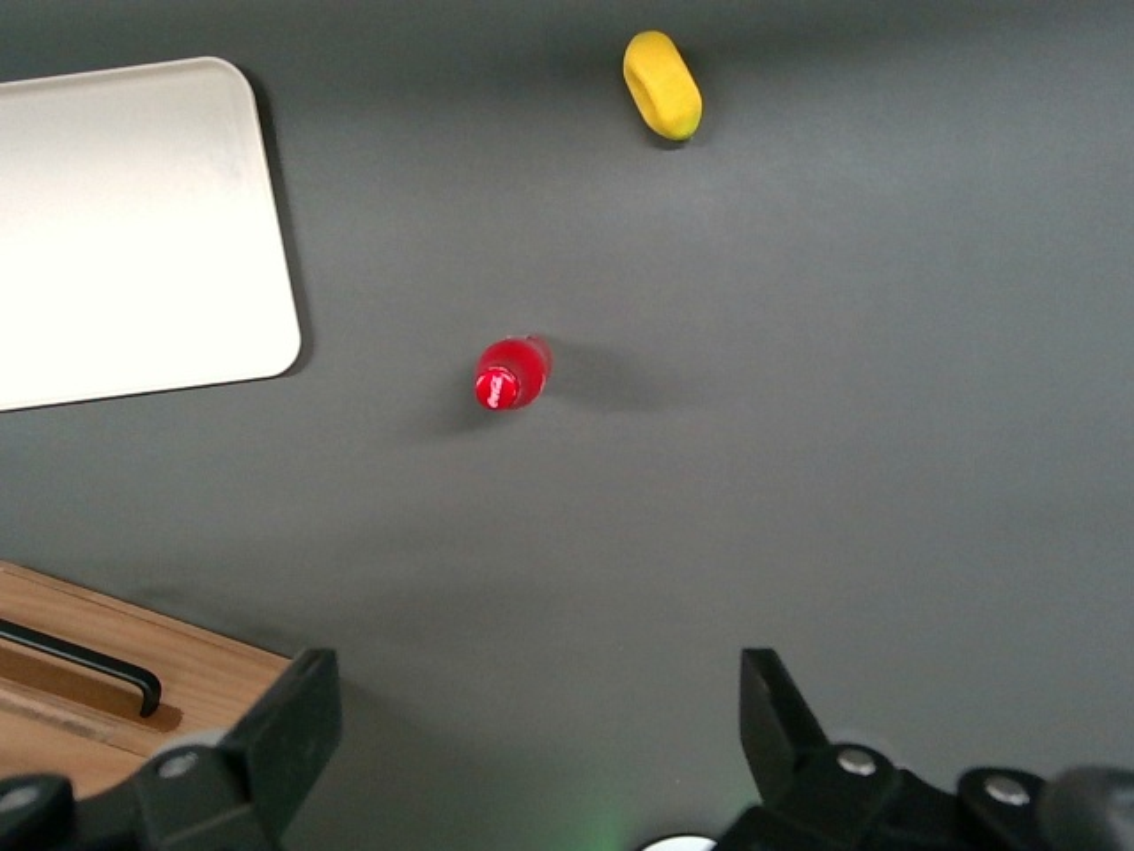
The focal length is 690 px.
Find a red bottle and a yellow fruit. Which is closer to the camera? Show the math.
Red bottle: at (511, 376), depth ≈ 45.2 cm
Yellow fruit: at (661, 84), depth ≈ 52.1 cm
Comparison: 45.2 < 52.1
Closer to the camera: red bottle
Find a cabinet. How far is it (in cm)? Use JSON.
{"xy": [195, 685], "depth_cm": 60.3}
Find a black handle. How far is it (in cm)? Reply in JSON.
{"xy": [101, 665], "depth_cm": 56.2}
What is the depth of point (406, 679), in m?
0.674
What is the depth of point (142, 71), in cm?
57.9
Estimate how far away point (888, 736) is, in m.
0.690
